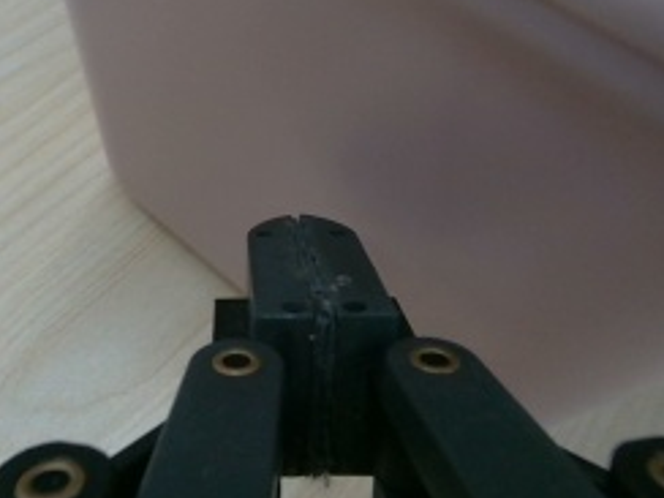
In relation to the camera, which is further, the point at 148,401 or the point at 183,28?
the point at 148,401

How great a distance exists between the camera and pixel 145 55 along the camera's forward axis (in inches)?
4.39

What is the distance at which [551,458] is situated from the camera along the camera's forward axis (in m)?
0.059

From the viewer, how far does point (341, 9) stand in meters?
0.074

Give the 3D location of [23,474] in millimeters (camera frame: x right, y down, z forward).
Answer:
(-31, 23, 56)

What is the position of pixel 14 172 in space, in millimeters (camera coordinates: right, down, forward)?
(-106, -25, 184)

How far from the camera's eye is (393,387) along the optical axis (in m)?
0.070

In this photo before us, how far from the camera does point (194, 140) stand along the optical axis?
12.8 centimetres

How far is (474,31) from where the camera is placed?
67 mm

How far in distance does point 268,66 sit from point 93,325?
0.109m

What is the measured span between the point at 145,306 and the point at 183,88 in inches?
3.21

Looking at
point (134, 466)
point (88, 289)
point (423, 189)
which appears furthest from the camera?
point (88, 289)

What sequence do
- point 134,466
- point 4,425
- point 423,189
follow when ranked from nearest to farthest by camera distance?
point 134,466 < point 423,189 < point 4,425

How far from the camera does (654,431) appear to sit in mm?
181

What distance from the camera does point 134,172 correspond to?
16.9 cm

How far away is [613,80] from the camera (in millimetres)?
62

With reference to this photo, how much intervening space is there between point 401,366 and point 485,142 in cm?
2.9

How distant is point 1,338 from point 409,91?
139mm

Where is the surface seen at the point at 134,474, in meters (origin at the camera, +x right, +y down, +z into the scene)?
(-0.021, 0.024, 0.062)

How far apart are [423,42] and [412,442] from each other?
4.6 centimetres

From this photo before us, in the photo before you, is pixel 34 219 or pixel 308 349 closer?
pixel 308 349

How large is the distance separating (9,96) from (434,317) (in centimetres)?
17.6

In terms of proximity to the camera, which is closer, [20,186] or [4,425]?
[4,425]
